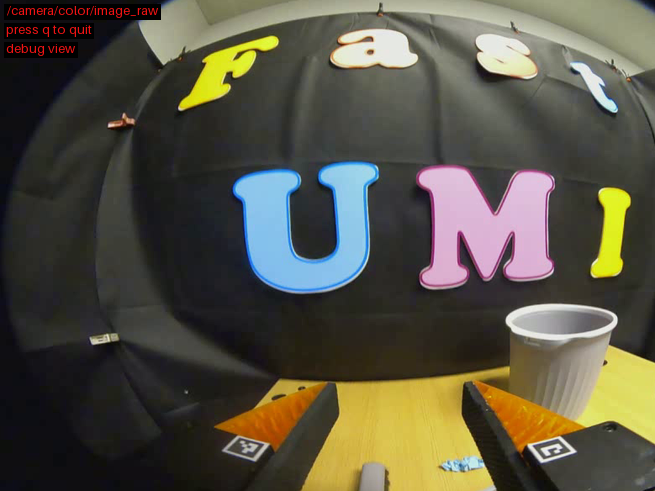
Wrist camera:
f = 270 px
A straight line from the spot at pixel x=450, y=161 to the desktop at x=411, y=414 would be 62 cm long.
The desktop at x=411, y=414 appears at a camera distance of 45 cm.
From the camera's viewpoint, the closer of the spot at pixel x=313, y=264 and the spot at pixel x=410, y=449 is the spot at pixel x=410, y=449.
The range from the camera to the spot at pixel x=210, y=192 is 59 cm.
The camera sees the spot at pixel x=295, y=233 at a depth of 56 cm.
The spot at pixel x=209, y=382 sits 62 cm from the camera.
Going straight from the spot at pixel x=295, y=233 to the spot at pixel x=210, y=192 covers 25 cm.
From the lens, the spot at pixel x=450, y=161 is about 49 cm away.
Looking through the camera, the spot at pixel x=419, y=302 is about 53 cm away.
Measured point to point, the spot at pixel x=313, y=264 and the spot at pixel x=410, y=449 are 45 cm apart.
